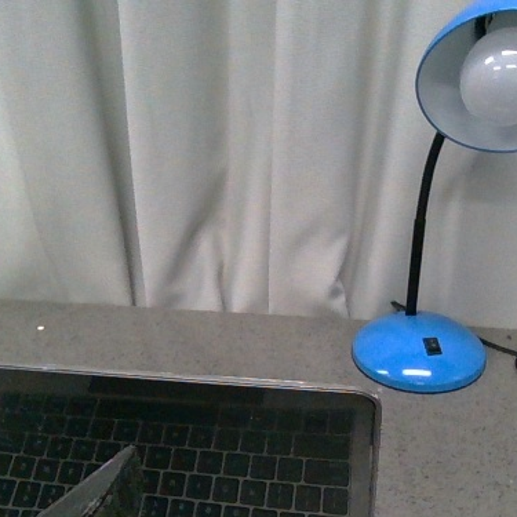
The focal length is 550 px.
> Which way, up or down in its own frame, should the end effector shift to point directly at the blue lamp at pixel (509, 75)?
Up.
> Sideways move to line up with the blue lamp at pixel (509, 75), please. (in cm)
11.9 cm to the right.
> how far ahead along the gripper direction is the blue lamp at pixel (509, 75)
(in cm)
31.8 cm.
